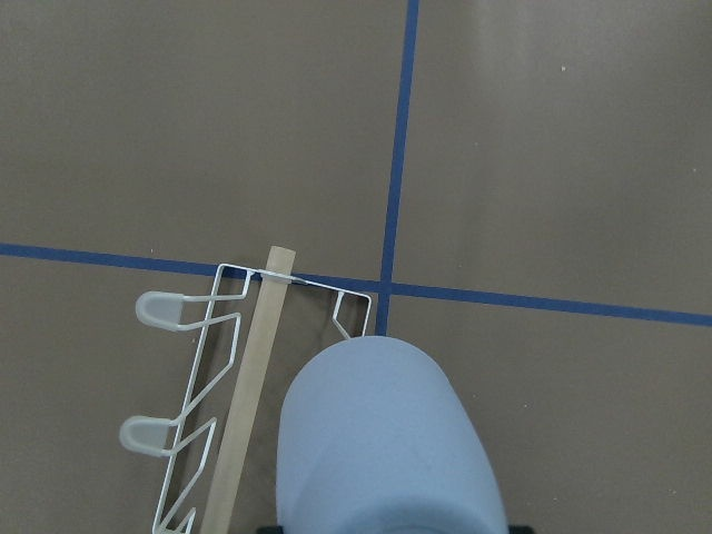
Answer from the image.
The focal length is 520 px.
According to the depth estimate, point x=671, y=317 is 456 millimetres from the camera.
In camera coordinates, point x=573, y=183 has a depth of 459 millimetres.
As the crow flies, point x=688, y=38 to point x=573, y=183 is 174 millimetres.
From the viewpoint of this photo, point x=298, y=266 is 448 millimetres away.
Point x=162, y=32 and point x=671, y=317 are 514 millimetres apart.
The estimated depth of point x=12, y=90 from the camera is 445 millimetres.
